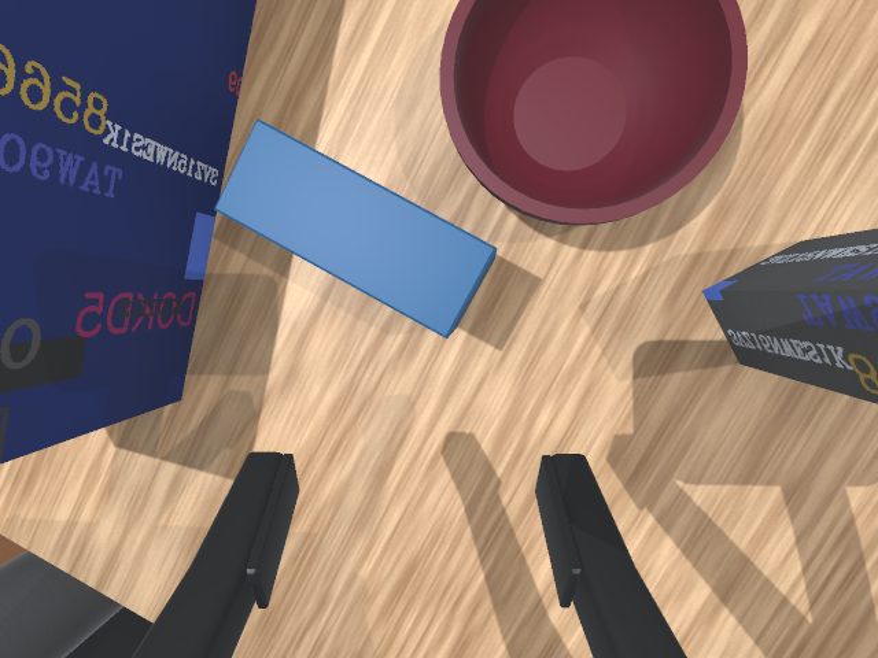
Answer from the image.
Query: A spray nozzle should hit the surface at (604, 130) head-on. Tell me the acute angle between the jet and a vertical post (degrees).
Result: 0
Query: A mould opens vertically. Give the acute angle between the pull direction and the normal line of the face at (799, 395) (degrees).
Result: 0
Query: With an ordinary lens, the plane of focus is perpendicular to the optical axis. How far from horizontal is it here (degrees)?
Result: 7
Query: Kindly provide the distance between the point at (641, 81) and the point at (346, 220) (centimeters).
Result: 11
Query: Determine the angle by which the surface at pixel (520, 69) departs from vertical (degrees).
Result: 54
